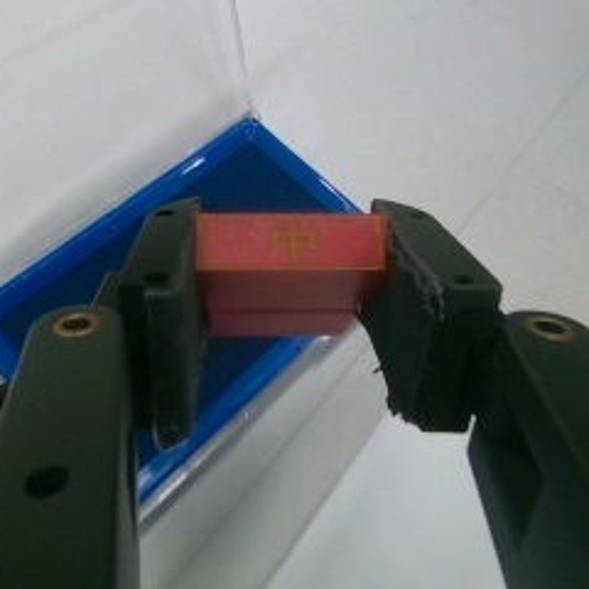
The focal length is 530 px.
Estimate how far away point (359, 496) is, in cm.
17.2
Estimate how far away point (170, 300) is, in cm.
7.1
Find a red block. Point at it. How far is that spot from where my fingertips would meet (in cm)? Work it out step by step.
Where the fingertips would meet: pixel (271, 271), depth: about 10.8 cm
Red block: pixel (293, 266), depth: about 8.0 cm
Forward = object depth - fingertip depth = 8.0 - 10.8 = -2.8 cm
Right of the fingertips: about 0.2 cm
Down from the fingertips: about 0.0 cm
Total distance = sqrt(forward^2 + right^2 + down^2) = sqrt((-2.8)^2 + 0.2^2 + 0.0^2) = 2.8 cm
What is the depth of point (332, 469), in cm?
17.5
